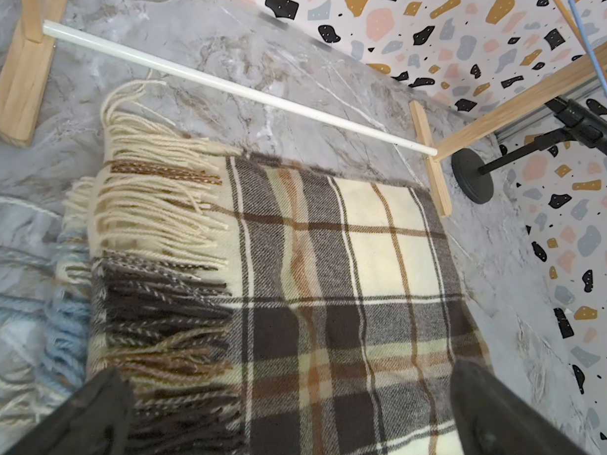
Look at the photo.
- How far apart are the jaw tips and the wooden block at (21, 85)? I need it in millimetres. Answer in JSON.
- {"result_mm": 326}
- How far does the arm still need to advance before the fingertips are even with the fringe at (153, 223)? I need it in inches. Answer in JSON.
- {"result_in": 6.3}
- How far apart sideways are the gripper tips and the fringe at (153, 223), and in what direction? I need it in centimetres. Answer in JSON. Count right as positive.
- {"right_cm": -10.7}
